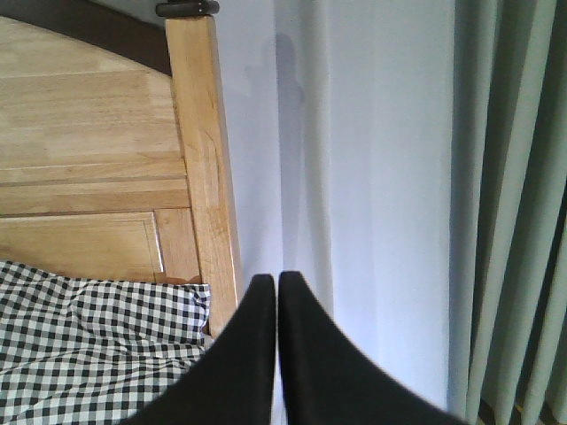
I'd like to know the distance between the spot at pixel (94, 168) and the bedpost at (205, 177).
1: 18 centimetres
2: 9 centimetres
1: 18 centimetres
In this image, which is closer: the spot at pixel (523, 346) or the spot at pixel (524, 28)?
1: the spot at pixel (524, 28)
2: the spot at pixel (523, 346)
1: the spot at pixel (524, 28)
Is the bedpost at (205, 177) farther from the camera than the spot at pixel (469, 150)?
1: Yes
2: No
2: No
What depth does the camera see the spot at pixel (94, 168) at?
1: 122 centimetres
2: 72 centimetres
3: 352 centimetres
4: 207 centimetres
2: 72 centimetres
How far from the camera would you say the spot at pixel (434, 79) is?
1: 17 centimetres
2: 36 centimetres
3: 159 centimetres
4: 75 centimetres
4: 75 centimetres
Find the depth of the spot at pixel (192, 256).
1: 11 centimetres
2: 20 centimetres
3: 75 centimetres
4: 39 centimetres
3: 75 centimetres
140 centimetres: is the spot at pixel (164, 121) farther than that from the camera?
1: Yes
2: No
2: No
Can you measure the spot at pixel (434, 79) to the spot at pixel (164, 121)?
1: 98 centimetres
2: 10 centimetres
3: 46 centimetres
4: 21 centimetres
3: 46 centimetres
